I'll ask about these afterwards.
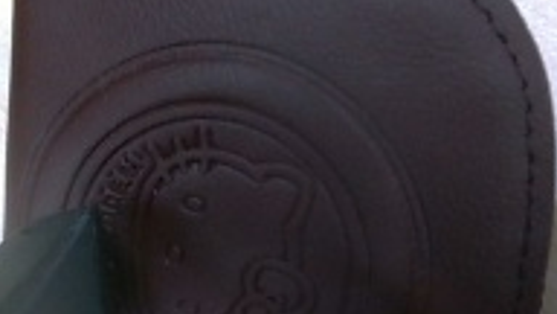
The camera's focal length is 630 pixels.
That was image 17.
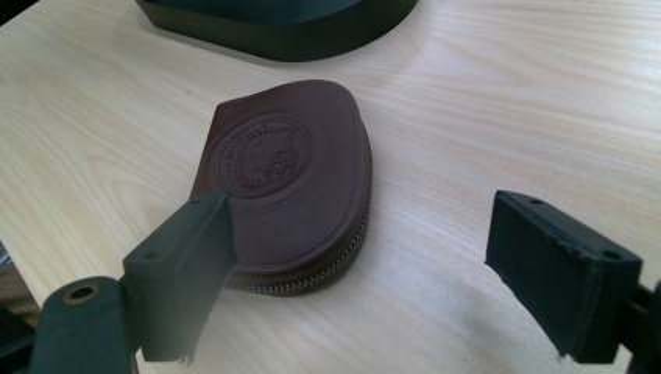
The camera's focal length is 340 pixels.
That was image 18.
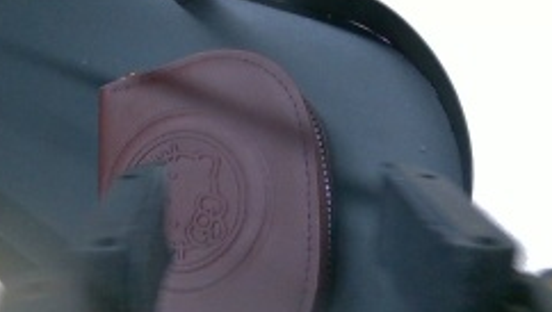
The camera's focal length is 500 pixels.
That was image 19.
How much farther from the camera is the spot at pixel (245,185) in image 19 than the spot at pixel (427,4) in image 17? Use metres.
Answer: 0.074 metres
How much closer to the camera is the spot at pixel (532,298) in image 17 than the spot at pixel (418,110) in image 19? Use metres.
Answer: 0.089 metres
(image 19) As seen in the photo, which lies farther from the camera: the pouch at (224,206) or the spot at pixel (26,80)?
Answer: The spot at pixel (26,80)
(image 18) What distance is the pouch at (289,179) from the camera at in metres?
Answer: Roughly 0.149 metres
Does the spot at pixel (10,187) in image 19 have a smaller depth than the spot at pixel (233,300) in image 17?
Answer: No
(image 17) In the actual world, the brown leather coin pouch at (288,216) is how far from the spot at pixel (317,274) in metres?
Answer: Roughly 0.009 metres
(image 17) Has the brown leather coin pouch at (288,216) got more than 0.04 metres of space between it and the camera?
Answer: Yes
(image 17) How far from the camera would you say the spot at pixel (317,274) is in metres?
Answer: Roughly 0.091 metres
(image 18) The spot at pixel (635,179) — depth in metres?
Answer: Roughly 0.139 metres
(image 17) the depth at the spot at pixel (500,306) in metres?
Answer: Roughly 0.087 metres
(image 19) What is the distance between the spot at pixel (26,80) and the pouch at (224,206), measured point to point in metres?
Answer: Roughly 0.151 metres
